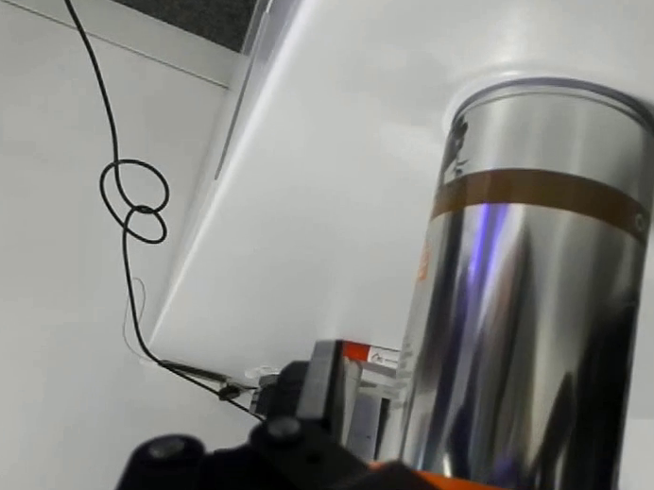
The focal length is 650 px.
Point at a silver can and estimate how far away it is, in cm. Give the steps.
Location: (532, 318)
Endpoints: (495, 485), (575, 83)
Size in pixels = sqrt((575 - 495)^2 + (485 - 83)^2) = 410 px
Real size: about 12.5 cm
Distance = focal length * real size / size in pixels = 650 * 12.5 / 410 = 19.8 cm
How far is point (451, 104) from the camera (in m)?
0.231
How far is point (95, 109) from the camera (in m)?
1.738
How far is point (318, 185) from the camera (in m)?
0.327
